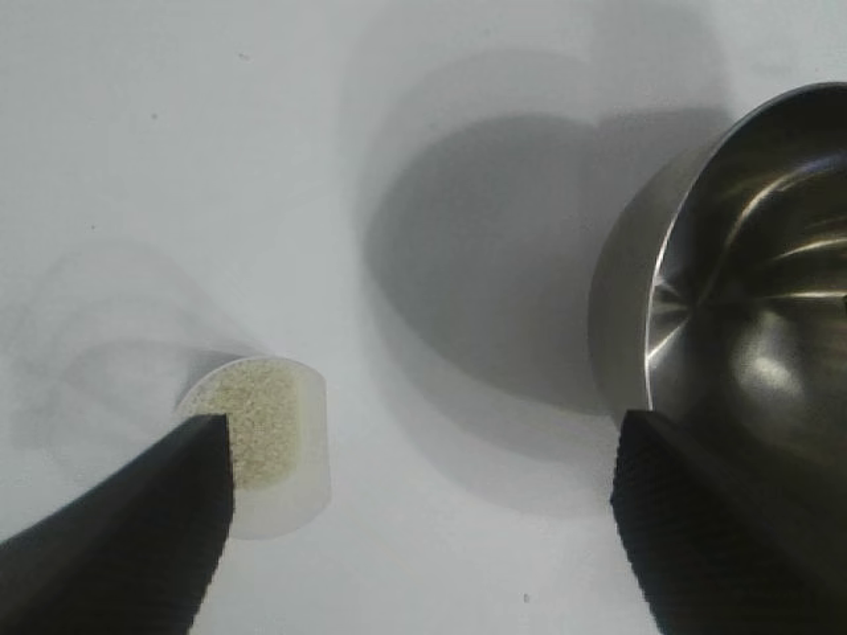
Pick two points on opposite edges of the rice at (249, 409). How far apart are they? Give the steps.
True size ≈ 6.3 cm
Endpoints: (218, 370), (294, 467)
Apparent size = √((294 − 218)² + (467 − 370)²) = 123 px
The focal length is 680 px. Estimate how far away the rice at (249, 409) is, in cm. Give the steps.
Distance = focal length × true size / apparent size = 680 × 6.3 / 123 = 34.8 cm
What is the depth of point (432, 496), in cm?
37.5
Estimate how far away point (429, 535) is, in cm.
37.4
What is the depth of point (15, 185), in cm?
32.2
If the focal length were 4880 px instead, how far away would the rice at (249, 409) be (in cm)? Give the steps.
Distance = focal length × true size / apparent size = 4880 × 6.3 / 123 = 250.0 cm
